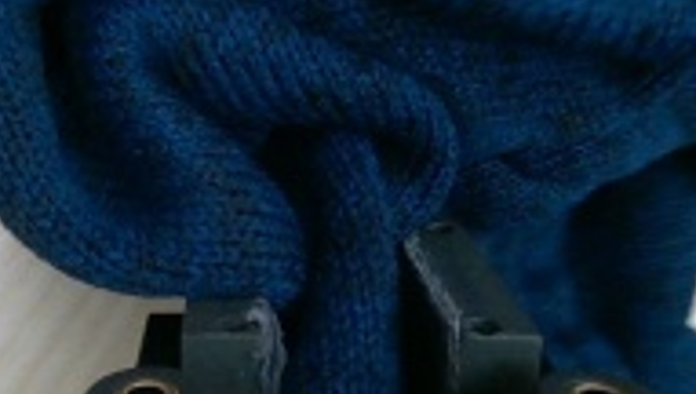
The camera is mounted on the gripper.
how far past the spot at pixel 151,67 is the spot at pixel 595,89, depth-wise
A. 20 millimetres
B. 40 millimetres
A. 20 millimetres

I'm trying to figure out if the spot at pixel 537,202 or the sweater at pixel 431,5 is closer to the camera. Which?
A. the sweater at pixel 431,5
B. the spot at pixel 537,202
A. the sweater at pixel 431,5

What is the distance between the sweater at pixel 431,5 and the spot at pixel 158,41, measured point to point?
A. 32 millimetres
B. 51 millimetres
A. 32 millimetres

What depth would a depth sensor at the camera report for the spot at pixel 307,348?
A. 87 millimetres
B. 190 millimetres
A. 87 millimetres

